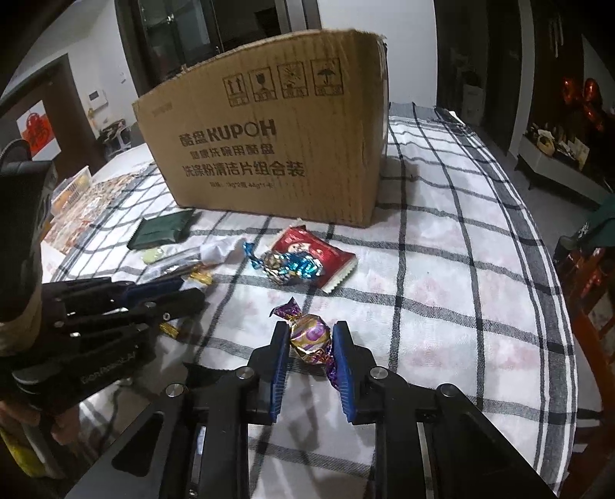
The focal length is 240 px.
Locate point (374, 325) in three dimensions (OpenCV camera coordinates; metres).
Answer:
(0.039, 0.038, 0.140)

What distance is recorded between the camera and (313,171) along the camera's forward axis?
0.161m

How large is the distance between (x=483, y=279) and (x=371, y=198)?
0.108 m

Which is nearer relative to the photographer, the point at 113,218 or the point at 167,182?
the point at 167,182

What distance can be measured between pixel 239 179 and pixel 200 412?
181mm

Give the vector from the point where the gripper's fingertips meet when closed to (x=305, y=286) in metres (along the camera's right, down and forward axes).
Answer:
(-0.005, -0.021, 0.037)

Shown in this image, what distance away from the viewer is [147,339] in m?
0.090

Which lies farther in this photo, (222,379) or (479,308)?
(479,308)

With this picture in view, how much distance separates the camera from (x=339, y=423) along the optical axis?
10.6cm

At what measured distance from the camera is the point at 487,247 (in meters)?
0.162

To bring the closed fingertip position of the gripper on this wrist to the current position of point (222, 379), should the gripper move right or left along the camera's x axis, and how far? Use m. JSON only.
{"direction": "left", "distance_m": 0.032}

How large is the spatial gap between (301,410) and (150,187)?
0.429m

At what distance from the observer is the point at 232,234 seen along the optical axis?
0.702ft

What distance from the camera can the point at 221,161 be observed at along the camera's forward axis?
179mm

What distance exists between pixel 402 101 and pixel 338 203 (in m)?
1.276

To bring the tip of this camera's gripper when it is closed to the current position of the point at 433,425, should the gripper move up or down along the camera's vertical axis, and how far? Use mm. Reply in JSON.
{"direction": "down", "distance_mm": 18}

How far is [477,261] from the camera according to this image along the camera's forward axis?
156 millimetres

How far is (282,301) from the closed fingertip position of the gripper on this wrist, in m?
0.040

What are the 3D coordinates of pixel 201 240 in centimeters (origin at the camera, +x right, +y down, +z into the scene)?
(-10.8, -2.4, 21.7)

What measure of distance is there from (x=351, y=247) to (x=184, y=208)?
0.704 ft

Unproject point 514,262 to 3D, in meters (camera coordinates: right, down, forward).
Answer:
(0.174, -0.001, 0.147)

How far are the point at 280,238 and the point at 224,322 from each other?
0.076 metres

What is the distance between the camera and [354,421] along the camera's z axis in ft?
0.217

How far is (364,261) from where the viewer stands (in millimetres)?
173

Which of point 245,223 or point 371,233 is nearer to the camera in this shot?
point 371,233

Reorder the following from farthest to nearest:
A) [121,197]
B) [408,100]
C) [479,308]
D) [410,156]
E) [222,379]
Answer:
[408,100]
[121,197]
[410,156]
[479,308]
[222,379]

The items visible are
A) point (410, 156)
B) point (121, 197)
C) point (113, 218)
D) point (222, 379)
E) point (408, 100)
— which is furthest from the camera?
point (408, 100)
